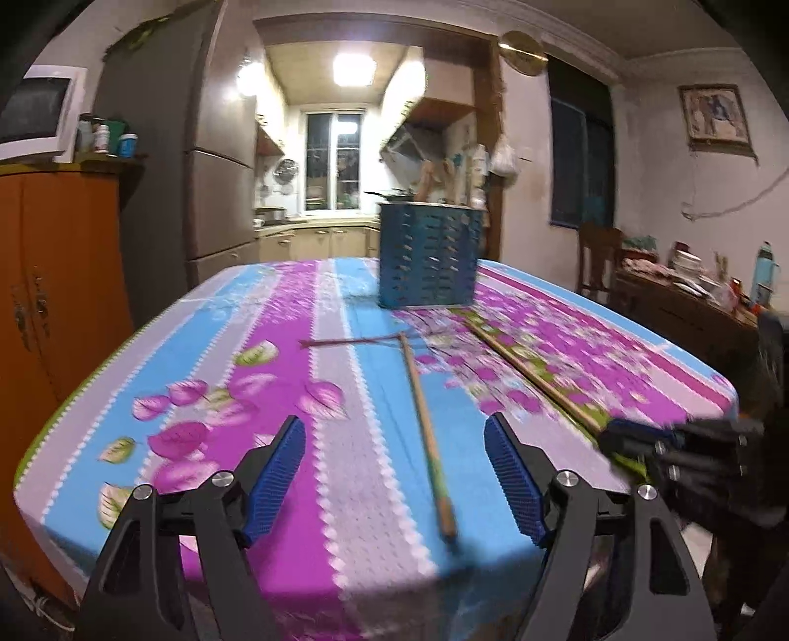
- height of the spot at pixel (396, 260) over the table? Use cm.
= 6.5
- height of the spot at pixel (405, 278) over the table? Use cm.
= 4.2
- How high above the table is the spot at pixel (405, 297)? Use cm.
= 1.6
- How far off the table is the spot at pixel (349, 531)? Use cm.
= 0.0
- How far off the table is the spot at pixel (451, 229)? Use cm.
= 10.8
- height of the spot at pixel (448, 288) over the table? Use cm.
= 2.8
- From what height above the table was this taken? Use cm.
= 12.9
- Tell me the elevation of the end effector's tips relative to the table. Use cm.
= 4.5
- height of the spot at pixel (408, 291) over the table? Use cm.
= 2.5
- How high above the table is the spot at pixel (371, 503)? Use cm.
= 0.0
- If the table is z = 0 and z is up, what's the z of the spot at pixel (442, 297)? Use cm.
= 1.5
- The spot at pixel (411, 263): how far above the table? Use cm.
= 6.2
